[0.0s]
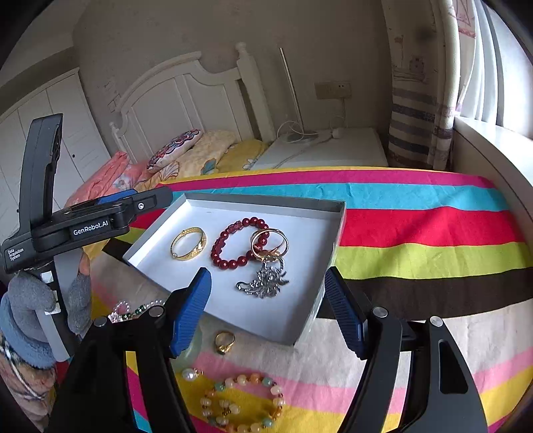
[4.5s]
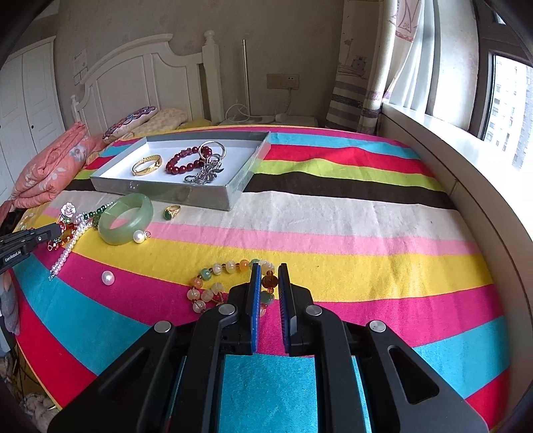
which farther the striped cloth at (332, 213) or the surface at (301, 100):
The surface at (301, 100).
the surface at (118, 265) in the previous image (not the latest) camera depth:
31 cm.
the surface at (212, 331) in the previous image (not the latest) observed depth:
18 cm.
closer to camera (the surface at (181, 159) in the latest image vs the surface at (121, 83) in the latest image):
The surface at (181, 159) in the latest image.
